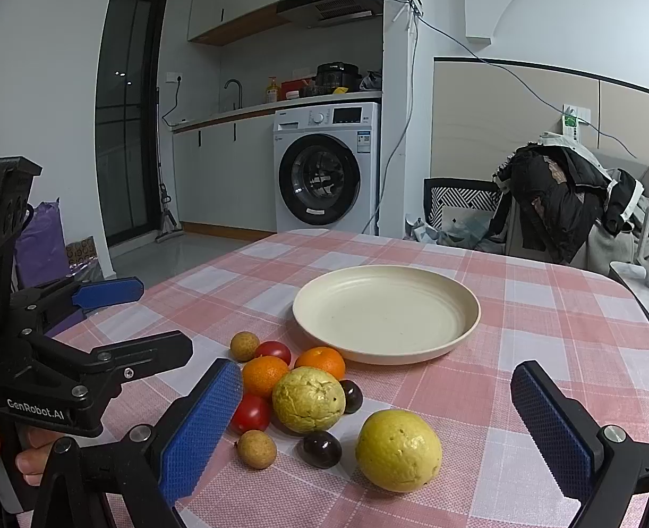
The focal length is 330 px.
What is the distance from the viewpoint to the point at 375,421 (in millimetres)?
164

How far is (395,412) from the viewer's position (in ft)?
0.544

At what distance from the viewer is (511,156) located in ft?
3.722

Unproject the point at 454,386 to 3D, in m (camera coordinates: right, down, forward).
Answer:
(0.106, 0.103, 0.243)

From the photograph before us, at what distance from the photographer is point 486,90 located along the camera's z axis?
1600mm

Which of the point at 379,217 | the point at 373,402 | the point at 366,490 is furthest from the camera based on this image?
the point at 379,217

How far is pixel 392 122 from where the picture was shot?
1543mm

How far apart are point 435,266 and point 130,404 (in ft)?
1.479

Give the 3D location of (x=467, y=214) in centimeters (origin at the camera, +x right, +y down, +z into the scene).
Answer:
(85.4, -30.5, 181.2)

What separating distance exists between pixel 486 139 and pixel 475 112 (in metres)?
0.179

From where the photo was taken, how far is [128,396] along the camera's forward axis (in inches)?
9.43

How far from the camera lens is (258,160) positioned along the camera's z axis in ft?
6.903

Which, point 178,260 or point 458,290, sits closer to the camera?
point 458,290

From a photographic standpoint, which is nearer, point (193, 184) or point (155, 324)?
point (155, 324)

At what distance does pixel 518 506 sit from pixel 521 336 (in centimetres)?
20.6

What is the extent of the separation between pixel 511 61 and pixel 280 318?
2035 mm

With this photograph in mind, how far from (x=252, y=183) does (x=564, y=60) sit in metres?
2.235

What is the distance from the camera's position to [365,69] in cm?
193.8

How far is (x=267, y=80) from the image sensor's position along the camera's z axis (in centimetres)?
234.0

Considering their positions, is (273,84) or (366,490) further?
(273,84)

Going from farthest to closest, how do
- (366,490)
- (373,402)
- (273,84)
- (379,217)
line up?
(273,84) → (379,217) → (373,402) → (366,490)

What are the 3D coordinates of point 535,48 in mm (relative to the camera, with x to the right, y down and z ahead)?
(1219, -1360, 1359)

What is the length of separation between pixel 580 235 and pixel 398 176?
950 mm
